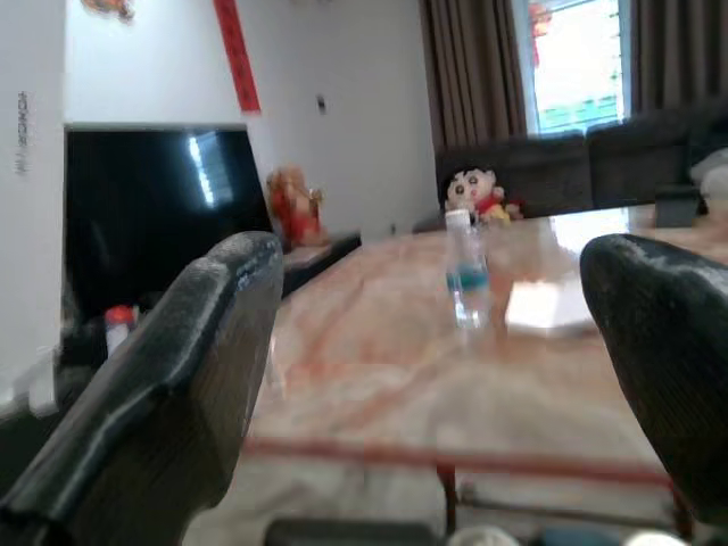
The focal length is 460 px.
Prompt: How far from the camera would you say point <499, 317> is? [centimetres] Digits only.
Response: 52.2

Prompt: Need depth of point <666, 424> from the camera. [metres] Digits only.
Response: 0.074

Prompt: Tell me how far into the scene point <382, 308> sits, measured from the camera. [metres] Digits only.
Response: 0.635

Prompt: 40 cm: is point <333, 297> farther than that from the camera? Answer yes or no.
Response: Yes.

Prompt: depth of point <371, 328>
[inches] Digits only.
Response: 22.6

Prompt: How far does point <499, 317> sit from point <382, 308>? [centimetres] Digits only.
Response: 17.0

